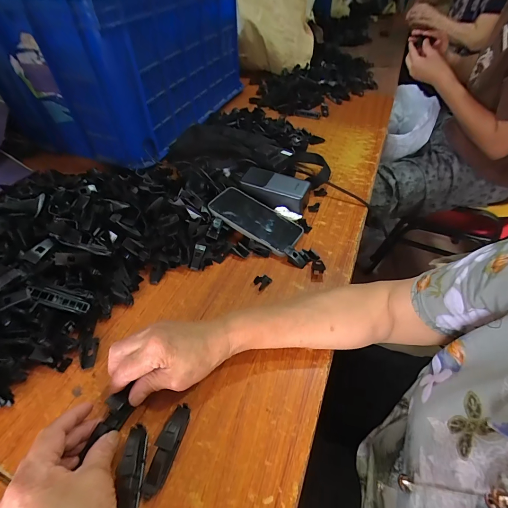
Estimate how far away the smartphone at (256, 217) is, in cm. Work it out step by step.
Edges: (215, 197), (295, 245)
Actual span across the view ≈ 16.3 cm
Span in pixels = √((295 − 215)² + (245 − 197)²) = 93 px
Focal length ≈ 290 px
Distance from the camera = focal length × actual span / span in pixels = 290 × 16.3 / 93 = 50.8 cm
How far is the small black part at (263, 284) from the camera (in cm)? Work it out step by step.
Edges: (258, 290), (271, 278)
Actual span across the view ≈ 2.7 cm
Span in pixels = √((271 − 258)² + (290 − 278)²) = 18 px
Distance from the camera = focal length × actual span / span in pixels = 290 × 2.7 / 18 = 43.5 cm
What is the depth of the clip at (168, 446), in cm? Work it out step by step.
Edges: (185, 403), (145, 501)
Actual span across the view ≈ 10.5 cm
Span in pixels = √((185 − 145)² + (501 − 403)²) = 106 px
Distance from the camera = focal length × actual span / span in pixels = 290 × 10.5 / 106 = 28.7 cm
